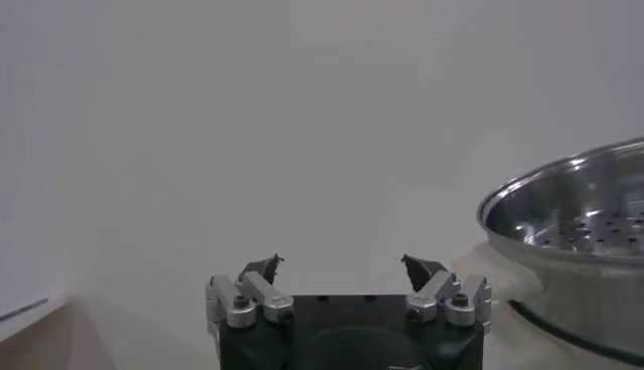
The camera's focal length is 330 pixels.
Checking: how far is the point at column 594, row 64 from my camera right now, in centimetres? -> Close to 57.1 cm.
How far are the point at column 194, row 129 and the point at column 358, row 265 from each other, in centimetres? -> Somewhere around 38.2 cm.
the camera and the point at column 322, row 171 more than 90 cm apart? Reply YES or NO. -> NO
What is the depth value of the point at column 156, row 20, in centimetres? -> The point at column 156, row 20 sits about 53.7 cm away.
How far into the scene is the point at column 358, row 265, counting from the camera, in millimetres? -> I'd estimate 619 mm.
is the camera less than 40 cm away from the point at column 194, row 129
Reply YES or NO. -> NO
